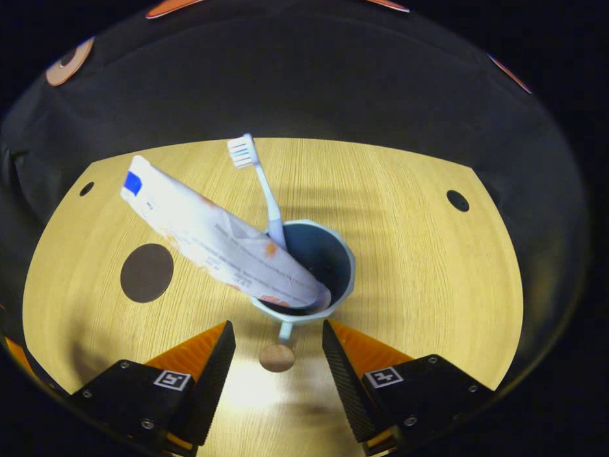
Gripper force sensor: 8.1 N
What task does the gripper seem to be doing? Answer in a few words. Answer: Handling a cup of toothbrushing items
Tell me how far into the scene the point seen at (147, 272) sits, measured from the camera. Answer: 211 mm
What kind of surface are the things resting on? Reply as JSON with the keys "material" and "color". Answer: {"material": "wood grain", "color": "light yellow-brown"}
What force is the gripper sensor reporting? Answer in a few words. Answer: 8.1 N
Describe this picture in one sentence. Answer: A toothbrush and a white tube stand in a pale cup on a light wood-grain surface, with dark material behind it and two black and orange gripper fingers in front.
Of the wooden tabletop seen at (428, 281) and pixel (289, 171), which one is farther from the camera? Answer: Pixel (289, 171)
distance camera the point seen at (276, 357) Answer: 97 mm
